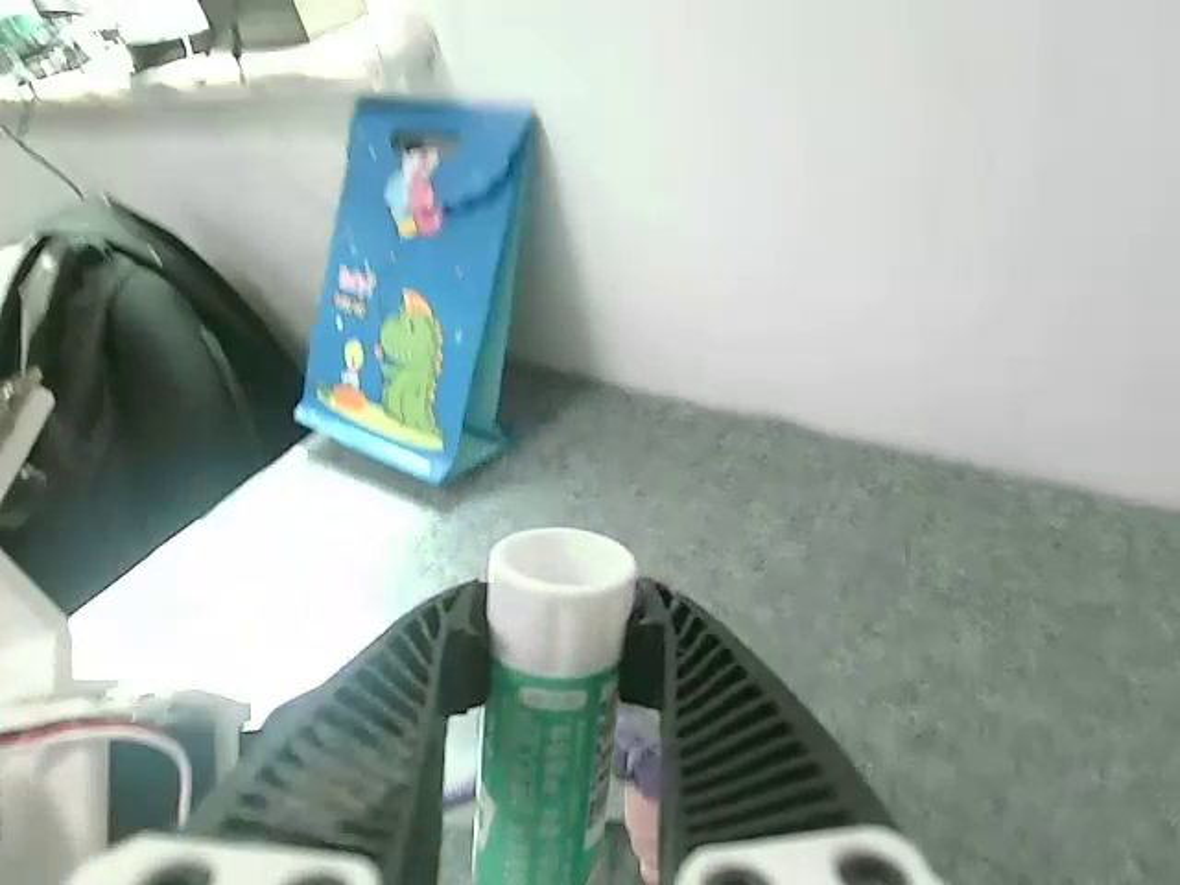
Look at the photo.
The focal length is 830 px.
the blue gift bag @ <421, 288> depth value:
24.9 inches
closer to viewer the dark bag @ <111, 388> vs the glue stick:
The glue stick
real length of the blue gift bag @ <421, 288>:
11.0 inches
